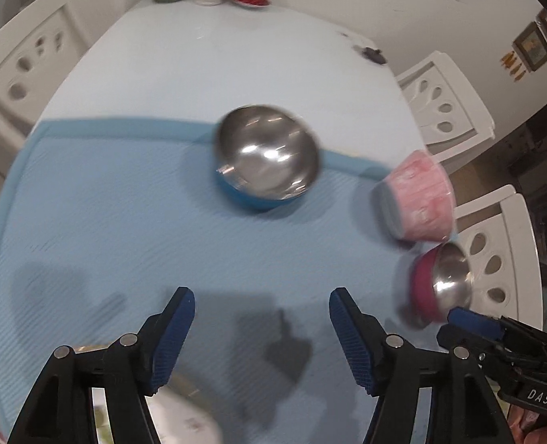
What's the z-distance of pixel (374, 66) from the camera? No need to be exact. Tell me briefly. In this image, the depth of pixel (374, 66) is roughly 55cm.
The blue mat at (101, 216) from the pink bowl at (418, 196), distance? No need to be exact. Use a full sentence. Taking depth into account, the blue mat at (101, 216) and the pink bowl at (418, 196) are 36cm apart.
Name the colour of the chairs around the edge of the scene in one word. White
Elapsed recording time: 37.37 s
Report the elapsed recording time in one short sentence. The elapsed recording time is 37.37 s.
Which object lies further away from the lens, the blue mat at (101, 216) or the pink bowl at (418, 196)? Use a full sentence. For the blue mat at (101, 216) versus the pink bowl at (418, 196), the deeper object is the pink bowl.
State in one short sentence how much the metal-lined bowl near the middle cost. I can't tell the bowl's price from the photo.
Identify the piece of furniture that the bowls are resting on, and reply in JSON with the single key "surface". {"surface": "table"}
